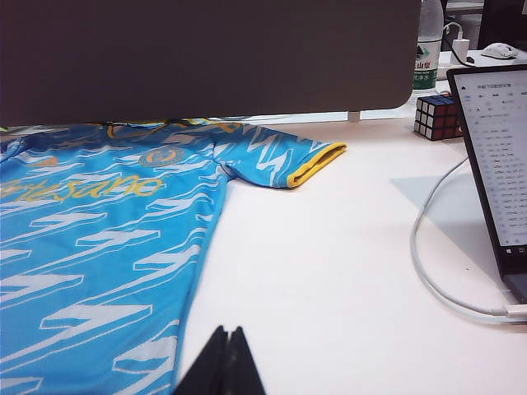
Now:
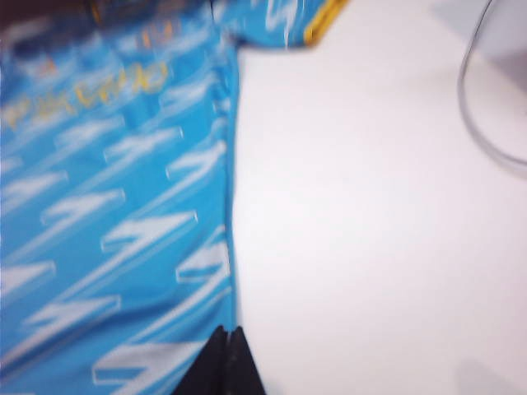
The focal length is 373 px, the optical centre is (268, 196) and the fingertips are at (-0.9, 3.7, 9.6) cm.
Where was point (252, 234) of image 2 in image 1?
[205, 333]
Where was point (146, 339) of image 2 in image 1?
out of view
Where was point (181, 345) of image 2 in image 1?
out of view
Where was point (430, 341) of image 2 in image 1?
out of view
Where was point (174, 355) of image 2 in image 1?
out of view
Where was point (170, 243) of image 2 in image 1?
[114, 330]
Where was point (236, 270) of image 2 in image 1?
[179, 366]
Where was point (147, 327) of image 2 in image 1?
out of view
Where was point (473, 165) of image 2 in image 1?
[420, 301]
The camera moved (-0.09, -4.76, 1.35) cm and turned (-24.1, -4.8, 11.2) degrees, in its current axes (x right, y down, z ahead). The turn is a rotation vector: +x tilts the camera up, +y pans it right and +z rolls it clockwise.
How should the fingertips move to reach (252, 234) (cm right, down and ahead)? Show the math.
Same point in image 1: (205, 333)
Lens distortion: small
With the camera's turn undone = (205, 333) rotated by (24.1, 4.8, -11.2) degrees = (251, 177)
Disparity in y = 177 - 234 = -57 px
Pixels from centre = 177 - 196 = -19 px
Depth = (focal length * move down - pixels from centre * move ahead) / disparity = (373 * (-4.76) - (-19) * 1.35) / (-57) = (-1775.48 - (-25.65)) / (-57) = -1749.83 / (-57) = 30.7 cm
Right of the camera = (x - centre x) * depth / focal length = (252 - 268) * 30.7 / 373 = -1.3 cm
Down from the camera = (y - centre y) * depth / focal length = (234 - 196) * 30.7 / 373 = 3.1 cm
Offset = (right, down, depth) - fingertips = (-1.3, 3.1, 30.7) - (-0.9, 3.7, 9.6) = (-0.4, -0.6, 21.1) cm
Is that point where the fingertips would close? no
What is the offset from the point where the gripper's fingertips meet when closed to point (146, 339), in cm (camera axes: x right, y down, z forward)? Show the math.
Same point in image 1: out of view, so can't triangulate
Depth ≈ 27.6 cm
Right of the camera ≈ -8.9 cm
Down from the camera ≈ 10.5 cm
Offset = (right, down, depth) - fingertips = (-8.9, 10.5, 27.6) - (-0.9, 3.7, 9.6) = (-8.0, 6.8, 18.0) cm
Is that point where the fingertips would close? no
